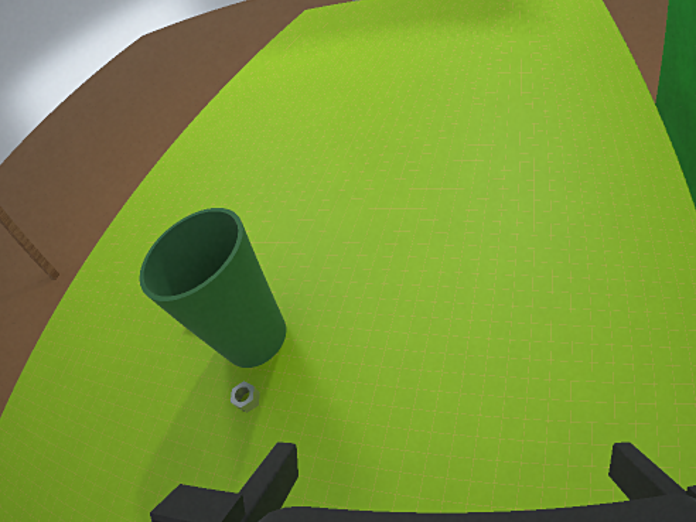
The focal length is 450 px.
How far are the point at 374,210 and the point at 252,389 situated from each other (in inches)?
6.70

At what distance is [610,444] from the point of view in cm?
19.2

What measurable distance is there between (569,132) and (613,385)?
0.818 ft

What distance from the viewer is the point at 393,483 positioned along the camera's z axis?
21.6 cm

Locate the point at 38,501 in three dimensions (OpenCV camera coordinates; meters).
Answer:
(-0.250, 0.177, 0.264)

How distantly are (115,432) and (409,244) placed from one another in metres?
0.26

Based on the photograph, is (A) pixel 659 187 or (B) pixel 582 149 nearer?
(A) pixel 659 187

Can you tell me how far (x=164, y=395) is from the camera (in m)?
0.30

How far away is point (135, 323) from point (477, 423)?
285mm

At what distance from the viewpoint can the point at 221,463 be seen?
0.25 metres

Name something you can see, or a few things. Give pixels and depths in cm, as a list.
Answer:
- nut [239,393]: 27.6 cm
- cup [227,297]: 23.7 cm

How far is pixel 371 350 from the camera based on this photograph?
0.904ft

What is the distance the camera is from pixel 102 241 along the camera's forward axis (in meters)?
0.46

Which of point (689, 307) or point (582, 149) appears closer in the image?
point (689, 307)

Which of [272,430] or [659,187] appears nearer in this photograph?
[272,430]

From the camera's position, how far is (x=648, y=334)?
0.22 metres

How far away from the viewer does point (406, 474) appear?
21.7 cm

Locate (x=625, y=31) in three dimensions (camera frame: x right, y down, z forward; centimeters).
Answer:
(149.8, -133.4, 199.0)
